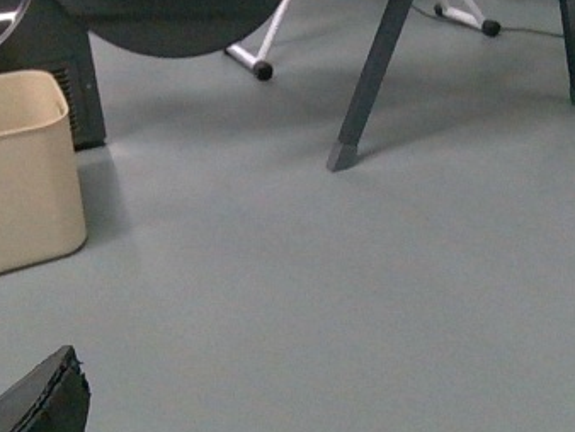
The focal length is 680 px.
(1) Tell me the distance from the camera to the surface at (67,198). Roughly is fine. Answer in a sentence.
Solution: It's about 1028 mm away.
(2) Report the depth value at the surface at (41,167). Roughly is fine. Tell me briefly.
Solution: Maybe 980 mm.
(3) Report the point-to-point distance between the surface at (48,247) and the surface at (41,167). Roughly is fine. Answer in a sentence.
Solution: I'd say 136 mm.
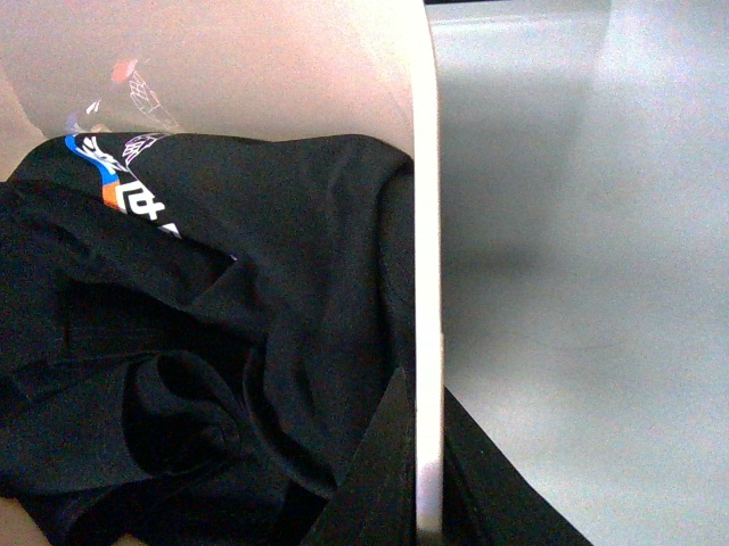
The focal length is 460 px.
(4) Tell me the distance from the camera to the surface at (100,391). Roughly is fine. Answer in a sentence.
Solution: It's about 220 mm away.
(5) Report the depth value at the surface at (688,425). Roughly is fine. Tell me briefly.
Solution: Maybe 310 mm.
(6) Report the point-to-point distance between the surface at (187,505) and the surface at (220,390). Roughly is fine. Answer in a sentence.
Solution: I'd say 66 mm.
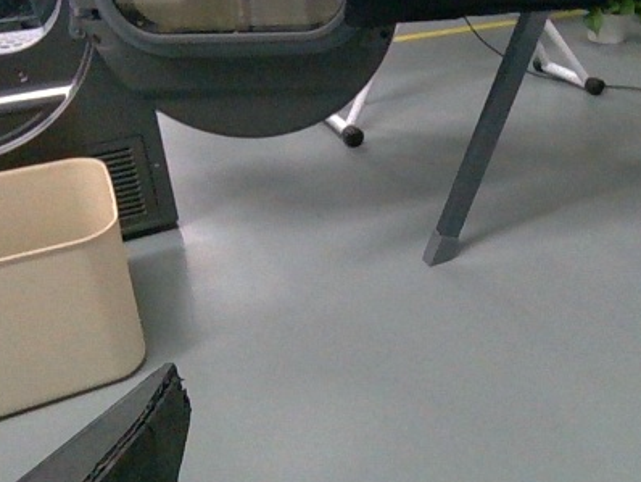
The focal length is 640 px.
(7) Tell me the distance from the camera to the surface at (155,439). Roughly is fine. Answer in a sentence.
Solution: It's about 90 mm away.
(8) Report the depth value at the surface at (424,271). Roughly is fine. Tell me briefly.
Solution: Maybe 1093 mm.
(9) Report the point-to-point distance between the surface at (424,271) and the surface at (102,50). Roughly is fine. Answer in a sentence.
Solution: I'd say 608 mm.
